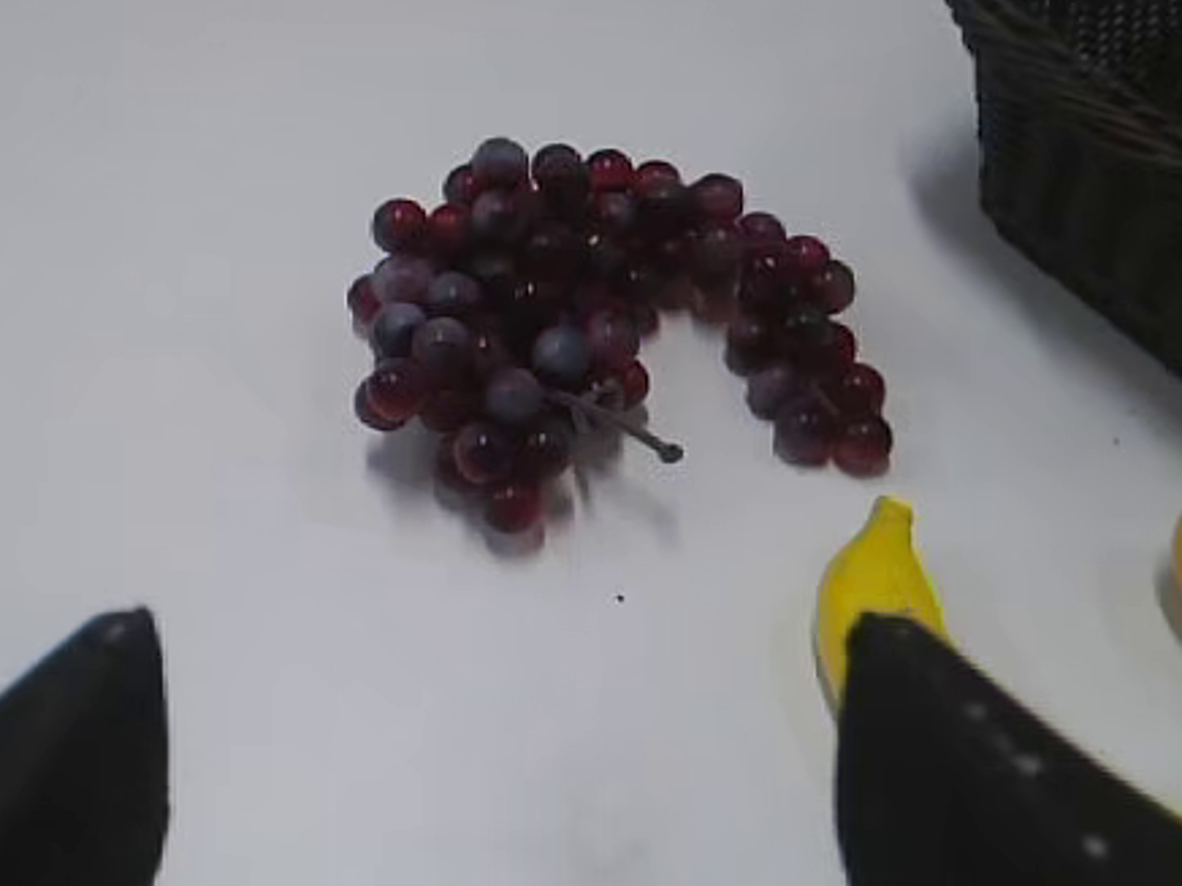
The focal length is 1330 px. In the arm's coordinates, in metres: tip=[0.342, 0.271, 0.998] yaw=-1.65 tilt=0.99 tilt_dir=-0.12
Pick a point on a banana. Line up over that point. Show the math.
Banana: at (874, 592)
Spot straight below the gripper: below the picture
Gap right in the picture: about 0.121 m
Gap up in the picture: about 0.124 m
Picture right, in the arm's axes = (cos(yaw), sin(yaw)) = (cos(-1.65), sin(-1.65)) = (-0.079, -0.997)
Picture up, in the arm's axes = (-sin(yaw), cos(yaw)) = (0.997, -0.079)
Move = gap right * picture right + gap up * picture up = 0.121 * (-0.079, -0.997) + 0.124 * (0.997, -0.079) = (0.114, -0.130) m
Goal = tip + move = (0.342, 0.271) + (0.114, -0.130) = (0.456, 0.141) m
Length of the move = sqrt(0.114^2 + (-0.130)^2) = 0.173 m
Already lined up (within 0.02 m)? 0.173 >= 0.02, so no
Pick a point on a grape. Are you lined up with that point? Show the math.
Grape: at (603, 326)
Spot straight below the gripper: below the picture
Gap right in the picture: about 0.048 m
Gap up in the picture: about 0.208 m
Picture right, in the arm's axes = (cos(yaw), sin(yaw)) = (cos(-1.65), sin(-1.65)) = (-0.079, -0.997)
Picture up, in the arm's axes = (-sin(yaw), cos(yaw)) = (0.997, -0.079)
Move = gap right * picture right + gap up * picture up = 0.048 * (-0.079, -0.997) + 0.208 * (0.997, -0.079) = (0.204, -0.064) m
Goal = tip + move = (0.342, 0.271) + (0.204, -0.064) = (0.546, 0.207) m
Length of the move = sqrt(0.204^2 + (-0.064)^2) = 0.214 m
Lined up (within 0.02 m)? 0.214 >= 0.02, so no
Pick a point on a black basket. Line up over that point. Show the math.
Black basket: at (1177, 150)
Spot straight below the gripper: below the picture
Gap right in the picture: about 0.206 m
Gap up in the picture: about 0.234 m
Picture right, in the arm's axes = (cos(yaw), sin(yaw)) = (cos(-1.65), sin(-1.65)) = (-0.079, -0.997)
Picture up, in the arm's axes = (-sin(yaw), cos(yaw)) = (0.997, -0.079)
Move = gap right * picture right + gap up * picture up = 0.206 * (-0.079, -0.997) + 0.234 * (0.997, -0.079) = (0.217, -0.224) m
Goal = tip + move = (0.342, 0.271) + (0.217, -0.224) = (0.559, 0.047) m
Length of the move = sqrt(0.217^2 + (-0.224)^2) = 0.312 m
Already lined up (within 0.02 m)? 0.312 >= 0.02, so no
